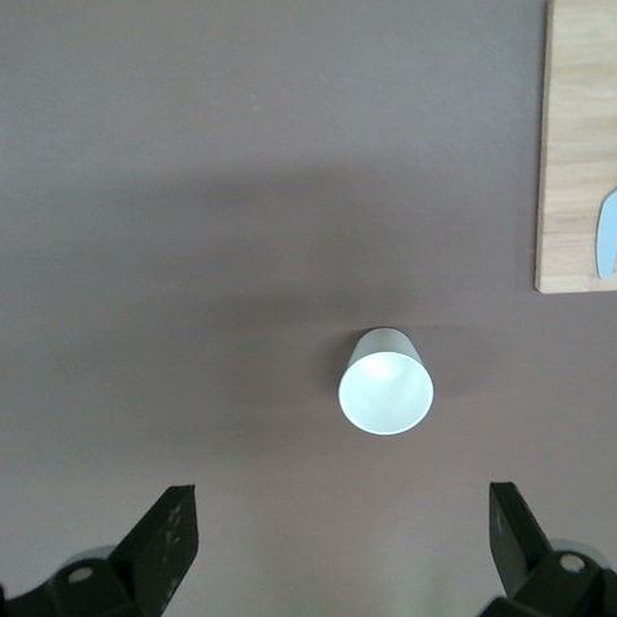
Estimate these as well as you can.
Relative to the jaws, the side-to-side position of the wooden cutting board located at 579,154 is 7.2 in right.
Looking through the camera, the wooden cutting board located at 579,154 is about 16.2 in away.
